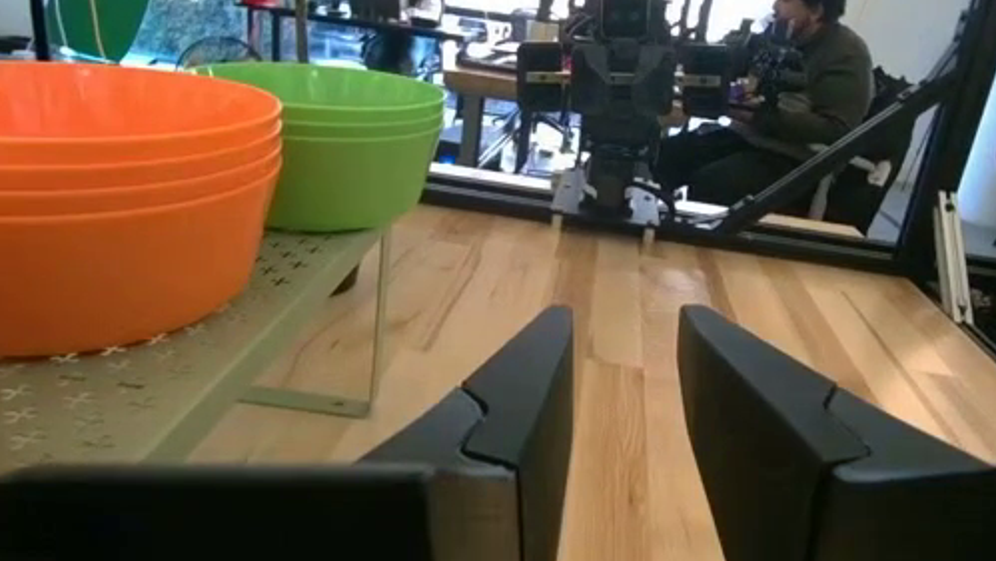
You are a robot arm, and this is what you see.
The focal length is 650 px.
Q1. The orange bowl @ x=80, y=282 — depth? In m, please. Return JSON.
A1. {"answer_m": 0.165}

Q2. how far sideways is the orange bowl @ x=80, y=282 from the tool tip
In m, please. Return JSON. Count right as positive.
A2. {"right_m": -0.137}

